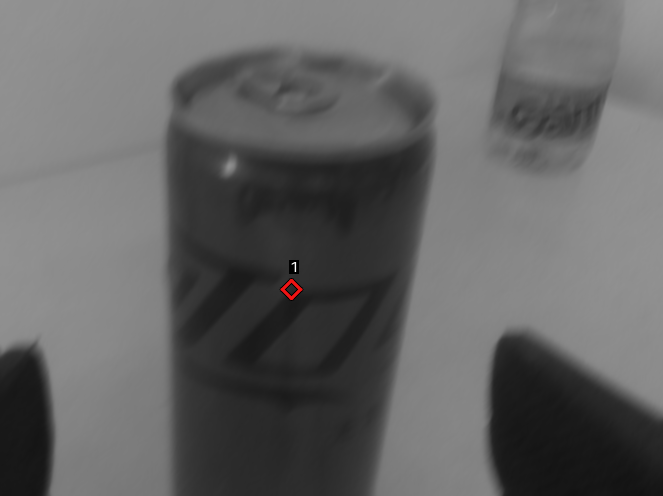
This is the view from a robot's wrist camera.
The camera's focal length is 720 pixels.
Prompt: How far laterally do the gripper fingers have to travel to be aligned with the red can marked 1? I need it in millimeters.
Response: right: 6 mm

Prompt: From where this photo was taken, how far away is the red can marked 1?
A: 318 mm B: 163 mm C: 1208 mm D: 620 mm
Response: B

